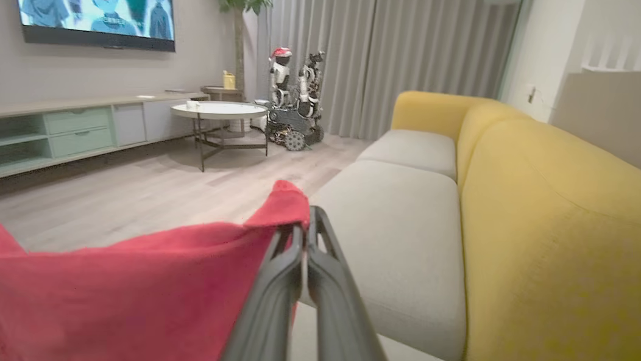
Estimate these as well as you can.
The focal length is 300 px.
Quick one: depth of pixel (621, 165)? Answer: 2.0 feet.
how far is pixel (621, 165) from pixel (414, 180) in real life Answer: 2.6 feet.
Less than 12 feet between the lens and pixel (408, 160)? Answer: Yep.
